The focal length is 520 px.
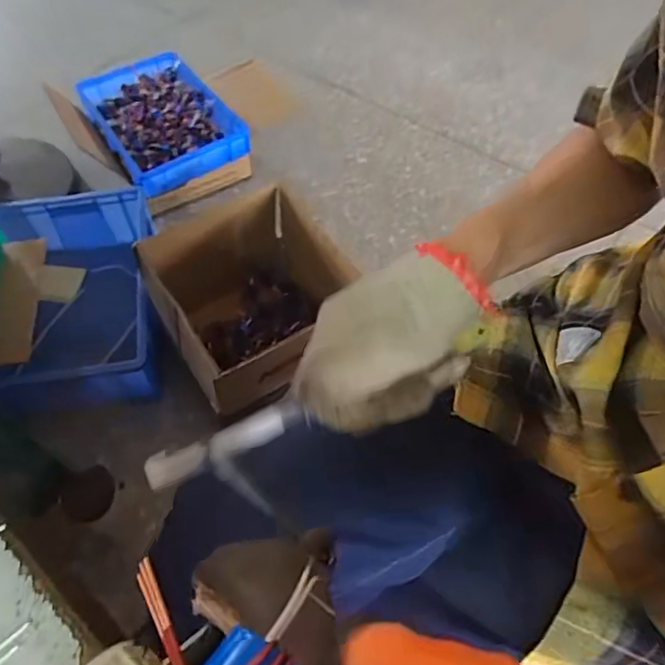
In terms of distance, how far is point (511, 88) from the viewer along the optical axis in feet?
5.50

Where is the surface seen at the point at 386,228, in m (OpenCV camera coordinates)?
(0.136, -0.268, 1.347)

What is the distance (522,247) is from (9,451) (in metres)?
0.73

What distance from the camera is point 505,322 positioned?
48.2 centimetres

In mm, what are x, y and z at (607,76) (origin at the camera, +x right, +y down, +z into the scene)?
(878, -824, 1722)

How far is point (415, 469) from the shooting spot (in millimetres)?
391

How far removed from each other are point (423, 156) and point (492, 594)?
1.27 metres

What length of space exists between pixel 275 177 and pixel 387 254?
390mm

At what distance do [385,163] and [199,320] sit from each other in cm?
69.6

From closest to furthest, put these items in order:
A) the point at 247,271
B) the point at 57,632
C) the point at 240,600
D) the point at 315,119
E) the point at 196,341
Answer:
the point at 240,600
the point at 57,632
the point at 196,341
the point at 247,271
the point at 315,119

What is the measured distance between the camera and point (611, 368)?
0.38 m

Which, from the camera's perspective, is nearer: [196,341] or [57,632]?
[57,632]

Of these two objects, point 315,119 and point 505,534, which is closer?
point 505,534

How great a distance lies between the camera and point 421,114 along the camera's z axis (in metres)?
1.56

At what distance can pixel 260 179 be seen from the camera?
140.5 cm

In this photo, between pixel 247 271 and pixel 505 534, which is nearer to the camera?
pixel 505 534

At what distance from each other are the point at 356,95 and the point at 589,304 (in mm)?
1349

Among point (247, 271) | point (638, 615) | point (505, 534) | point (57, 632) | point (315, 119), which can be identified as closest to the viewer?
point (57, 632)

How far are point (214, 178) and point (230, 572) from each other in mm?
1240

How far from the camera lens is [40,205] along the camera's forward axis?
1095mm

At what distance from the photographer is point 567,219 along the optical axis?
377 millimetres

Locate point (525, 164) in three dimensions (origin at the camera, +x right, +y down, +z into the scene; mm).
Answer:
(516, -454, 1436)

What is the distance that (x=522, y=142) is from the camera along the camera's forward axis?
4.962 ft
